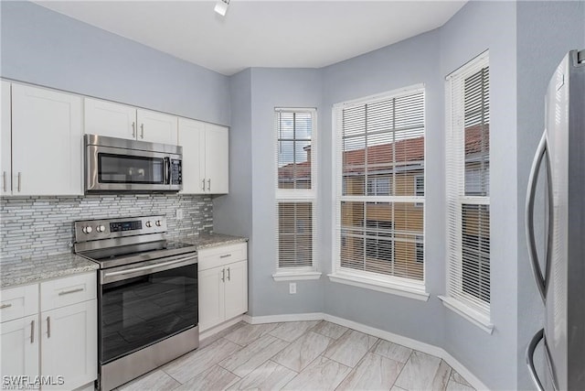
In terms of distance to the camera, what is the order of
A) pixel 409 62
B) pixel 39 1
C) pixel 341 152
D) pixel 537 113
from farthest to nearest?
pixel 341 152 → pixel 409 62 → pixel 39 1 → pixel 537 113

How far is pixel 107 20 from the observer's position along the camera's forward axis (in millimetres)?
2264

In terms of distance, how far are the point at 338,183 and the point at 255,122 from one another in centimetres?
110

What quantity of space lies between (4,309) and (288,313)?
7.47ft

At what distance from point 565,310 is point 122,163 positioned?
2.76 m

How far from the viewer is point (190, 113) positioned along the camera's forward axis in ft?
9.80

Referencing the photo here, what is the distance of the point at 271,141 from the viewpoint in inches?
124

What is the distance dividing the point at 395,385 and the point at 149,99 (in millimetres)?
3070

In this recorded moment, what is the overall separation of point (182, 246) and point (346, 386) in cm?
170

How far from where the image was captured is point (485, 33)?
6.34 feet

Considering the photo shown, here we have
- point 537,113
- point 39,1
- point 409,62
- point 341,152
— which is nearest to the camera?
point 537,113

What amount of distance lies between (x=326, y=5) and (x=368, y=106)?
1.06 meters

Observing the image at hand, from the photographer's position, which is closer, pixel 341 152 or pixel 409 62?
pixel 409 62

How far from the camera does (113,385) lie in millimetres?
2049

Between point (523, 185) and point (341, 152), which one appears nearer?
point (523, 185)

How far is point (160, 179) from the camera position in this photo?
2.65 meters

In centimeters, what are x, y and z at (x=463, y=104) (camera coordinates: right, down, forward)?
(133, -70, 227)

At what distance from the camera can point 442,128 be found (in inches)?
94.9

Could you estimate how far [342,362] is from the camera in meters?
2.39

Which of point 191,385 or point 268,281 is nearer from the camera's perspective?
point 191,385

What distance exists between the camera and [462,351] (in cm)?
220

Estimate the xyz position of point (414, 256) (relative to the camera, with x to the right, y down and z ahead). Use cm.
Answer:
(111, 56, 265)

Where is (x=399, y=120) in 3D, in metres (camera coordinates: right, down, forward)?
(1.00, -0.69, 2.71)
